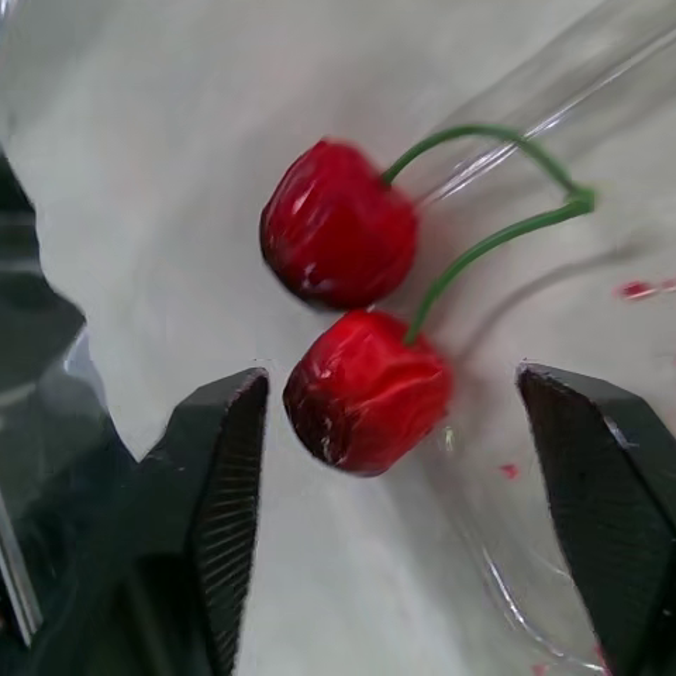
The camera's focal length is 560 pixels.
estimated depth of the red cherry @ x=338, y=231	10.3 cm
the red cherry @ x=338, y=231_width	3.0 cm
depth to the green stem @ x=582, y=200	9.6 cm
